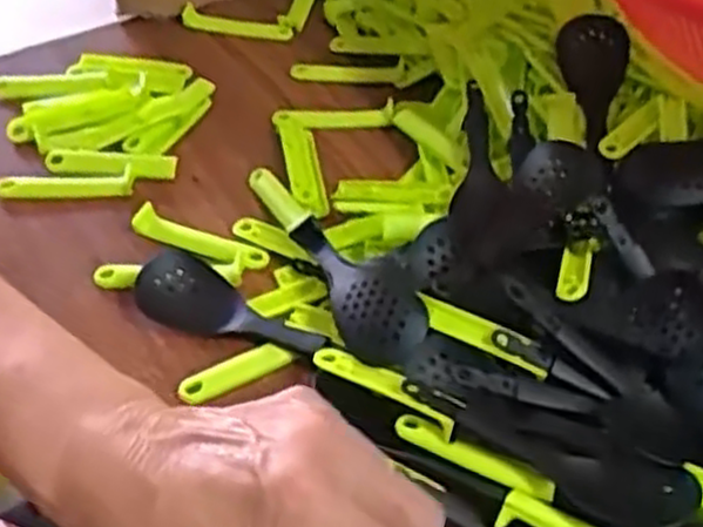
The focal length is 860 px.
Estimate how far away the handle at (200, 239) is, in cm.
46.7
